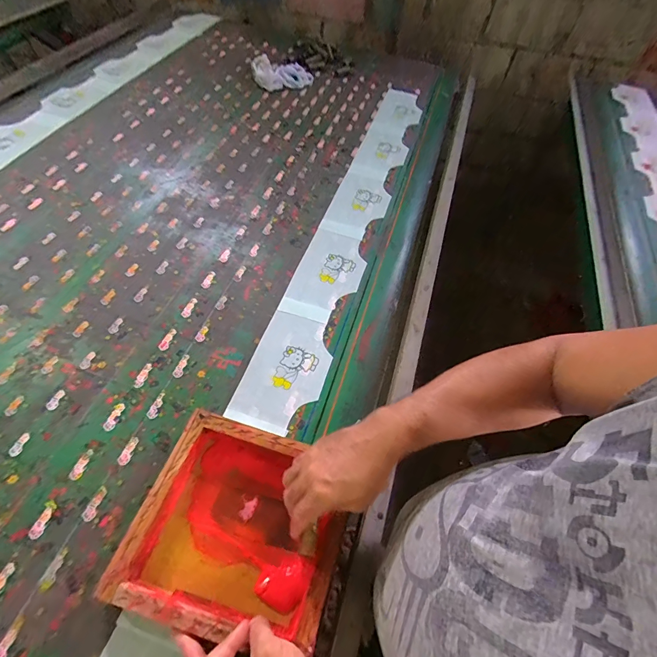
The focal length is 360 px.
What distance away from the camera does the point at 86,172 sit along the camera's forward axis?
3.008ft

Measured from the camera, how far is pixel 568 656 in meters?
0.228

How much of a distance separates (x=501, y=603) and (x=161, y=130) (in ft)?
4.082

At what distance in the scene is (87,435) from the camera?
551 mm

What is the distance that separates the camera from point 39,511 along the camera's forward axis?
0.494m

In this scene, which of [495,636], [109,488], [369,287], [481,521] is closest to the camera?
[495,636]

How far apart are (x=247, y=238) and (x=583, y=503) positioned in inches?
29.19

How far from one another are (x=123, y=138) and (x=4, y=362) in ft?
2.309

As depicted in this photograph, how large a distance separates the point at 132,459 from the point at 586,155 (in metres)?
1.424

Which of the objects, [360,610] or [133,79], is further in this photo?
[133,79]

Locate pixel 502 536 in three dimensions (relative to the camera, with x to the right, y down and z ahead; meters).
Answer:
(0.147, 0.177, 0.307)

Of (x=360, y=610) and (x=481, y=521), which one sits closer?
(x=481, y=521)

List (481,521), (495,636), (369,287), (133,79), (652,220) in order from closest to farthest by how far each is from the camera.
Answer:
(495,636) < (481,521) < (369,287) < (652,220) < (133,79)

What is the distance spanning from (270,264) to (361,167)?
452mm

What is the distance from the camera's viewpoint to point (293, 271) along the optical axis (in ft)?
2.528

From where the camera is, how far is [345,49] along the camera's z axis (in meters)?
2.052

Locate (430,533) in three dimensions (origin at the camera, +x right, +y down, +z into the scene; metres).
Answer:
(0.101, 0.205, 0.361)

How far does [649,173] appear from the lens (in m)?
1.150

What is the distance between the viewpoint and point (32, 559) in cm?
46.3

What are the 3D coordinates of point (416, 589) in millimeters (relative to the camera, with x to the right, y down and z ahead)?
(82, 244, 338)

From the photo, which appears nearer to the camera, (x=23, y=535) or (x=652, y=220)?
(x=23, y=535)

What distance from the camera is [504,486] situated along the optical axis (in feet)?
1.156

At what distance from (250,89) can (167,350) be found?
102.0 centimetres
